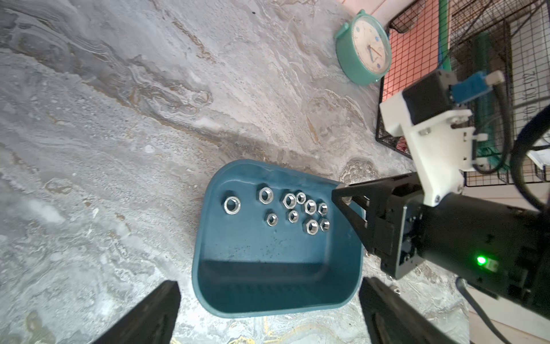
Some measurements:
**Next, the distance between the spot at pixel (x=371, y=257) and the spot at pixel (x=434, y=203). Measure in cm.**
Around 28.1 cm.

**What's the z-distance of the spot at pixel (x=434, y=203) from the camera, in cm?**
Around 15.3 cm.

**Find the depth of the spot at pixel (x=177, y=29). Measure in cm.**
Around 26.9 cm.

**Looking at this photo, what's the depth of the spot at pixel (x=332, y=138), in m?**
Around 0.372 m.

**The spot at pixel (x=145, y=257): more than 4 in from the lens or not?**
Yes.

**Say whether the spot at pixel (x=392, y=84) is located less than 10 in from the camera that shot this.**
No.

